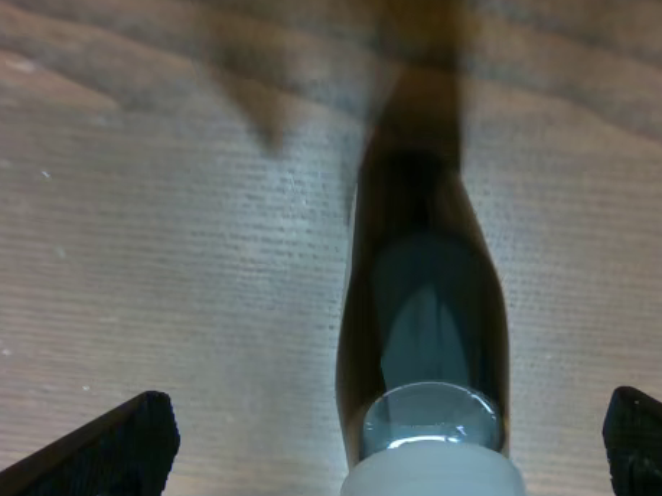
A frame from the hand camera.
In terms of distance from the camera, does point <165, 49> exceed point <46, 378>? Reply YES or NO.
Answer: NO
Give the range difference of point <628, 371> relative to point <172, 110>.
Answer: About 0.038 metres
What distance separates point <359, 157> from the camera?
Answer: About 0.140 metres
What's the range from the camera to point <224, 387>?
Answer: About 0.198 metres
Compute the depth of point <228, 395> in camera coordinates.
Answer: About 0.200 metres
